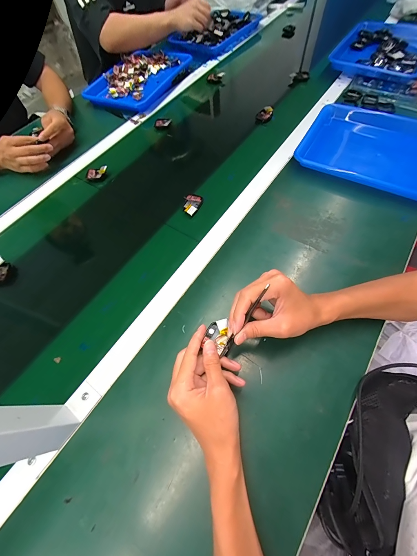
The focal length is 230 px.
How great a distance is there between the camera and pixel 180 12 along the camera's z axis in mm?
729

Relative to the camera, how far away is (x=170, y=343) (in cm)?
37.2

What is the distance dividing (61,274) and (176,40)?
1056 mm

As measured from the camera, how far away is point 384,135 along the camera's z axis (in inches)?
22.23

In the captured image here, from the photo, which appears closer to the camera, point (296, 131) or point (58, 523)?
point (58, 523)

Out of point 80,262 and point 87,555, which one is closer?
point 87,555

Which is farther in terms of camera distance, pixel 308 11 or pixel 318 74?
pixel 308 11

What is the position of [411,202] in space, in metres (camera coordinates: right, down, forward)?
(0.411, -0.152, 0.470)

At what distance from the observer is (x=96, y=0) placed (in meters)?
0.71

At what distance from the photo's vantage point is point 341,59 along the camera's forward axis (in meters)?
0.67

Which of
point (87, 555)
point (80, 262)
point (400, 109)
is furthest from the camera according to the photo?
point (80, 262)

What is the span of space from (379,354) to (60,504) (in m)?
0.91

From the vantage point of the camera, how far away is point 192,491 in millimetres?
288

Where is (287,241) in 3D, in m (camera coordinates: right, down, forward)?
(0.152, -0.071, 0.447)

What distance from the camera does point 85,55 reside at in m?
0.92

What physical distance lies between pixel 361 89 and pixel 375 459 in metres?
0.87

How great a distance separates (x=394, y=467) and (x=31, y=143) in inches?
36.66

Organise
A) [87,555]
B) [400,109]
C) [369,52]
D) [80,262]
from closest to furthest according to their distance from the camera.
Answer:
[87,555], [400,109], [369,52], [80,262]

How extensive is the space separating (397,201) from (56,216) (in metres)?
1.22

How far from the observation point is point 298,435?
0.31m

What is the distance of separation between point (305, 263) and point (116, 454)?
0.41 m

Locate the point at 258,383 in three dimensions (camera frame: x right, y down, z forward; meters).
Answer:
(0.073, 0.157, 0.345)

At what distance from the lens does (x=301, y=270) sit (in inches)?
16.34
